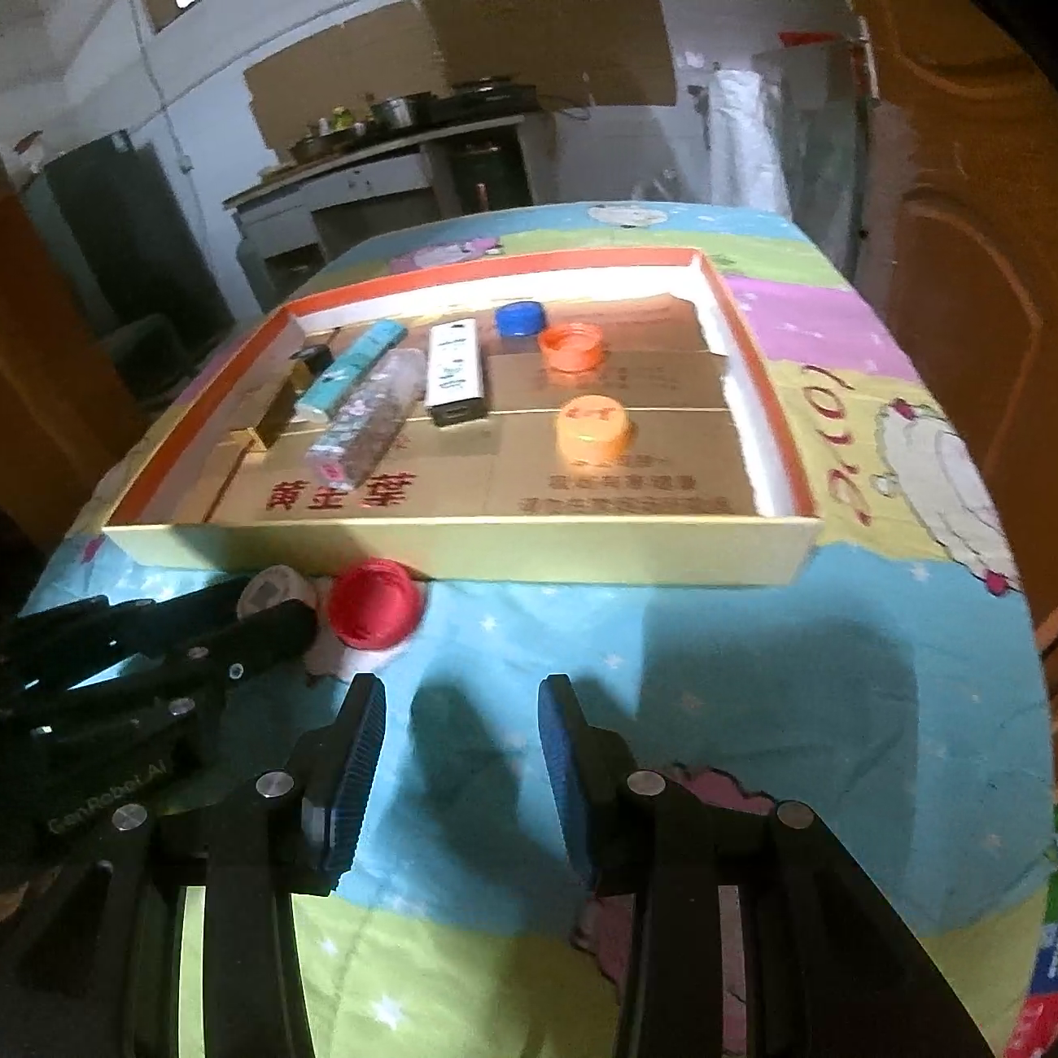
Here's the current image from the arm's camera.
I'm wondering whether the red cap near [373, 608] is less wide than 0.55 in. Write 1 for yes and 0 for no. 0
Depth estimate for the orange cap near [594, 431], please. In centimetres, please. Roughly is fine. Roughly 18 cm.
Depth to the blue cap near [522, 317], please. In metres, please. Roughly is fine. Roughly 0.26 m.
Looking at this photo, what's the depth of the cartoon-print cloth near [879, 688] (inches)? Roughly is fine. Roughly 4 in.
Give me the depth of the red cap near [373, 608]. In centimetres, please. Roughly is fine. Roughly 17 cm.
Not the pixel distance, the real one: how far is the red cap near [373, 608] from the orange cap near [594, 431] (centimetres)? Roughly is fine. Roughly 11 cm.
